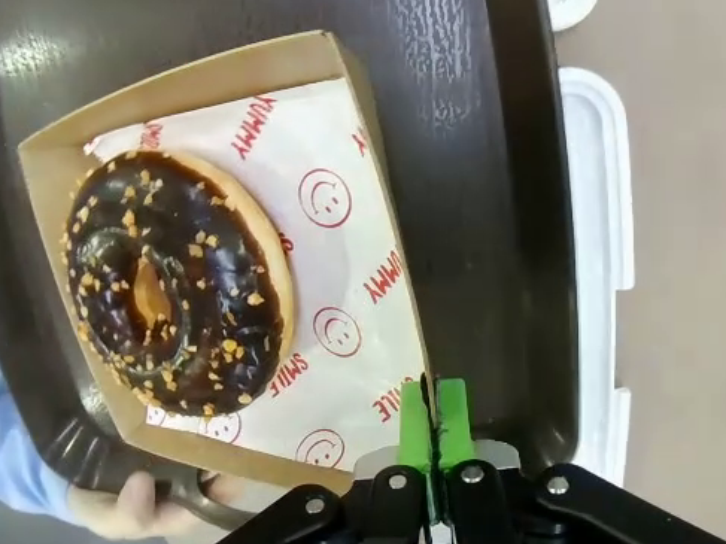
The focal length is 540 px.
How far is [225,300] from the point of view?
15.1 cm

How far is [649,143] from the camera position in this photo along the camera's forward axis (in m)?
0.384

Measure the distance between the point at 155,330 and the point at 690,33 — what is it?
432mm

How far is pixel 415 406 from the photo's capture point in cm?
13.8

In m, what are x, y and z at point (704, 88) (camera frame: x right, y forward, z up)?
(0.277, 0.361, 0.149)

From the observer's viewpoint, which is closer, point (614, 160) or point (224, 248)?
point (224, 248)

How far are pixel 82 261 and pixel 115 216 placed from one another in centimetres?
2.1

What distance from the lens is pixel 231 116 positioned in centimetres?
16.4

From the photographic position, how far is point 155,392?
0.167m

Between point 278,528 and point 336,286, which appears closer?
point 278,528

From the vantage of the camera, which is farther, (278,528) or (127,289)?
(127,289)

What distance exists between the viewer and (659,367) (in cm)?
44.6

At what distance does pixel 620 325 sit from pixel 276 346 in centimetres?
37.7

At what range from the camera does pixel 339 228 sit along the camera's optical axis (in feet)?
0.533

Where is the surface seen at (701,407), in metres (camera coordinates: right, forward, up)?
(0.335, 0.454, -0.138)

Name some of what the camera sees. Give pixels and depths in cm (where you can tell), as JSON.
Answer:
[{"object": "chocolate donut", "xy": [181, 283], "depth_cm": 15.0}, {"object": "cardboard tray", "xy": [191, 88]}, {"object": "person", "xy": [136, 501]}]

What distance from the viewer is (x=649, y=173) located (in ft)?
1.285

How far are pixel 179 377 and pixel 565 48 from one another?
361 millimetres
